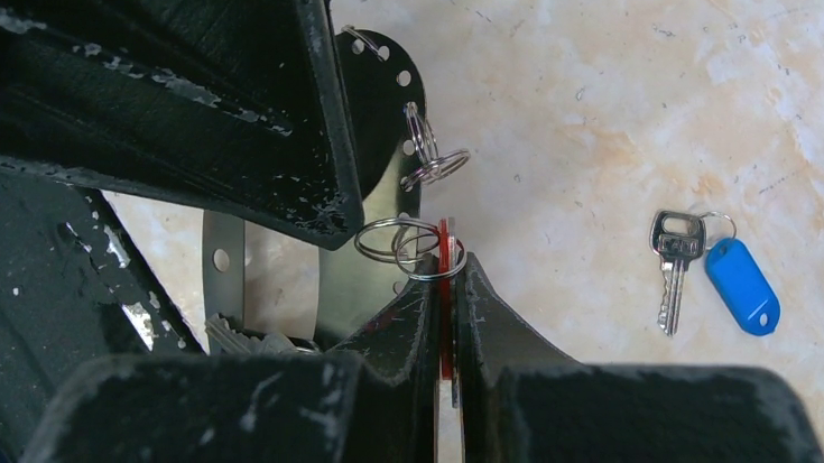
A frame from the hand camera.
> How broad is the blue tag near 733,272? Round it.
0.02 m, roughly.
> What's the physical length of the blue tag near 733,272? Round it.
around 0.05 m
